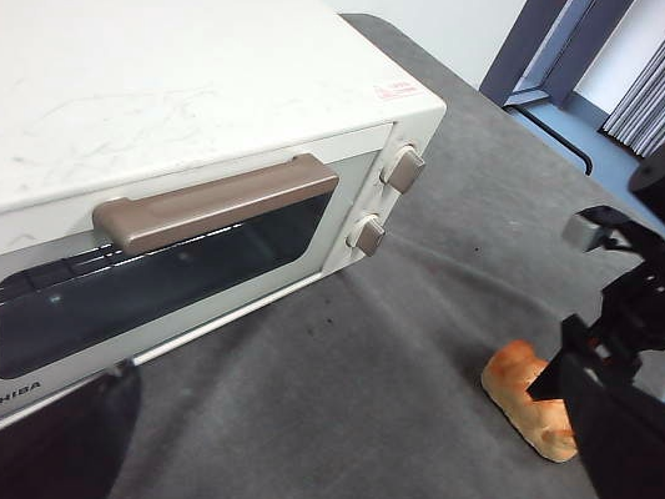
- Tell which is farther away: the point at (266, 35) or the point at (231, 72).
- The more distant is the point at (266, 35).
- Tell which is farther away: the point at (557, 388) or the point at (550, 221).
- The more distant is the point at (550, 221).
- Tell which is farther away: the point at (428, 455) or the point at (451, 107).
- The more distant is the point at (451, 107).
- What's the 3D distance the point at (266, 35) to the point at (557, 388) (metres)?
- I'd say 0.366m.
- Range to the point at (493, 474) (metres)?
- It's about 0.462m away.
